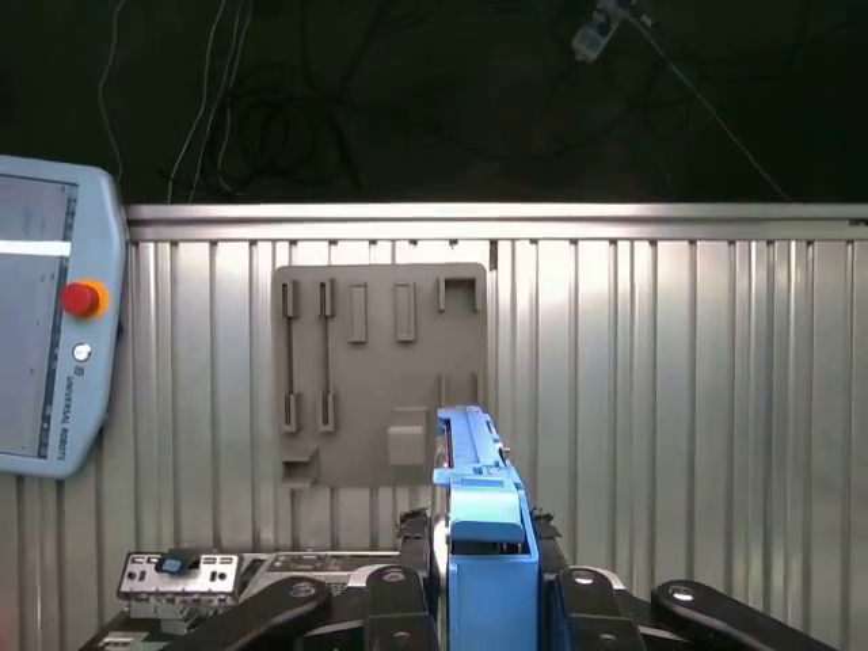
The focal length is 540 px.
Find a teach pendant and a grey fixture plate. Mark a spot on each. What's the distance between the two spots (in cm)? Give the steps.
Teach pendant: at (48, 327), depth ≈ 49.8 cm
Grey fixture plate: at (381, 368), depth ≈ 52.5 cm
Difference in the image plane ≈ 31.4 cm
Depth difference = 52.5 − 49.8 = 2.7 cm
Straight-line distance = √(difference in the image plane² + depth difference²) = √(31.4² + 2.7²) = 31.5 cm
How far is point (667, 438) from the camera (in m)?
0.535
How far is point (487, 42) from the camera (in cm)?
134.3
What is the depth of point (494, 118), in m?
1.352
